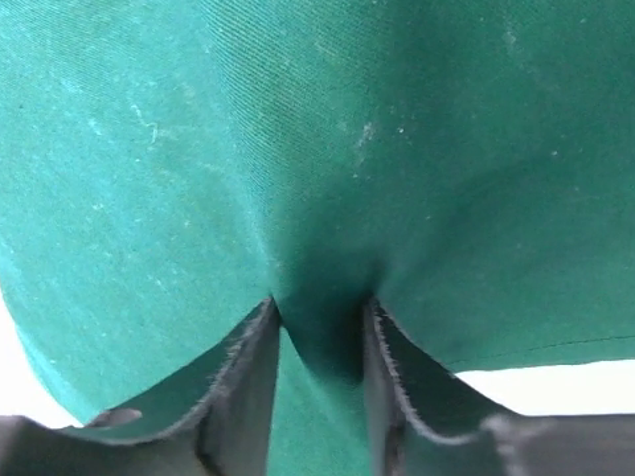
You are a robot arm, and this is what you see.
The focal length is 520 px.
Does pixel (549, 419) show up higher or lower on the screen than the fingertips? lower
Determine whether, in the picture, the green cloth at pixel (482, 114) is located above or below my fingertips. above
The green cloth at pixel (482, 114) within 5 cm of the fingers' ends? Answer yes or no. no
